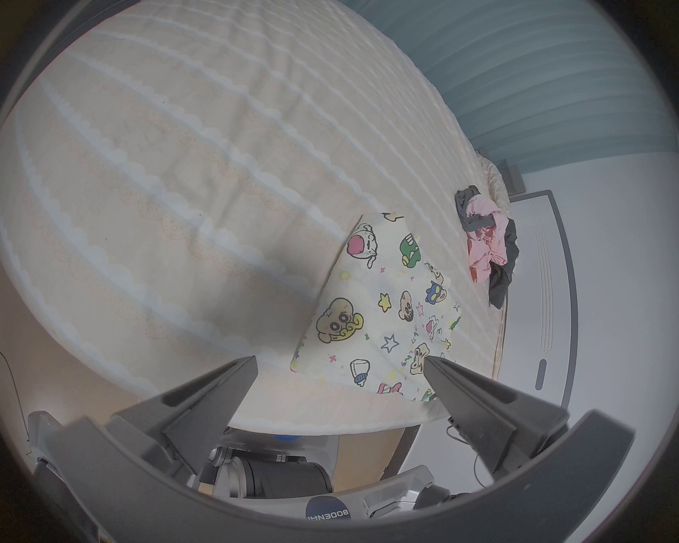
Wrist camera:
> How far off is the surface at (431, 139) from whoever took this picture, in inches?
17.2 inches
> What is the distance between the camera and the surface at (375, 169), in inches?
10.6 inches
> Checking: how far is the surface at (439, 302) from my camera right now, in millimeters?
305 millimeters
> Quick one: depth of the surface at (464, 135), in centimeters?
74.7 centimeters
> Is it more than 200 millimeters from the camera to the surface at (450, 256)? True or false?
true
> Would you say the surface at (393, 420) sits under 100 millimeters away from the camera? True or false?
false
